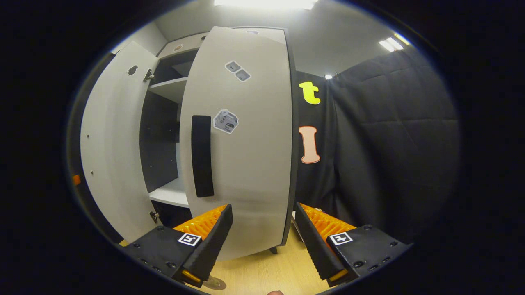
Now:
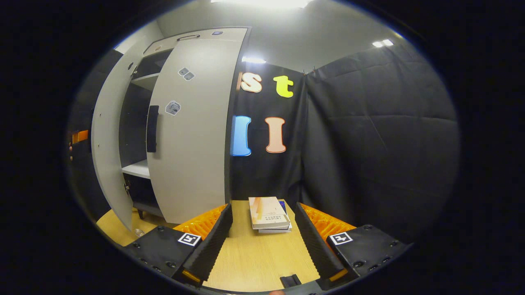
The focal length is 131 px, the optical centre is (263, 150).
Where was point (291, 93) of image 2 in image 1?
[318, 100]
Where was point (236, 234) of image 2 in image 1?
[285, 249]
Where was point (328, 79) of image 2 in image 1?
[354, 84]
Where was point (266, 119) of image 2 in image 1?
[299, 129]
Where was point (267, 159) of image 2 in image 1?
[303, 170]
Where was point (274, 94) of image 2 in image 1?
[302, 101]
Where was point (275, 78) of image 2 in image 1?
[300, 85]
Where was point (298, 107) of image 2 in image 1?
[326, 115]
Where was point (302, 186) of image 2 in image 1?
[336, 193]
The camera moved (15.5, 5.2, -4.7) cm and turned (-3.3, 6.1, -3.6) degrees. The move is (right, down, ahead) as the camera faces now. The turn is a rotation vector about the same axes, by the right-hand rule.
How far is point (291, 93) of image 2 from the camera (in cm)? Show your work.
Same point in image 1: (318, 100)
Lens distortion: too large to triangulate
Depth: about 106.7 cm
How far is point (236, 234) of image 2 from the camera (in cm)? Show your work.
Same point in image 1: (285, 249)
Lens distortion: too large to triangulate
Depth: about 50.8 cm
